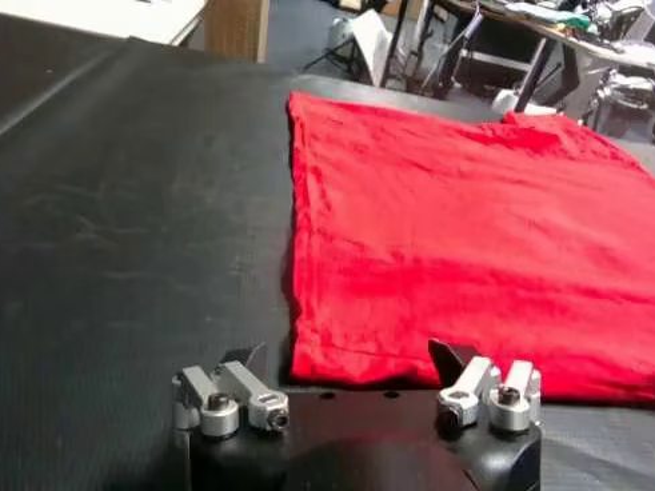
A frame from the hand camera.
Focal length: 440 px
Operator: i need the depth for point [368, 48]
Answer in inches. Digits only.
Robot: 119.4
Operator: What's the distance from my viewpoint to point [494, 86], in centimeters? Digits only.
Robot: 381.0
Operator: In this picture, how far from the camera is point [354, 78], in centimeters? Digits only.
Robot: 328.0
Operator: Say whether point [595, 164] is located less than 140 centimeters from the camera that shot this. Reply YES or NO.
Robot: YES.
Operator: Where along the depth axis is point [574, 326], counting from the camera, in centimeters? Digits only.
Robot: 29.6
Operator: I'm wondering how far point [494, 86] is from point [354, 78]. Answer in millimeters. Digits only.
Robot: 1375
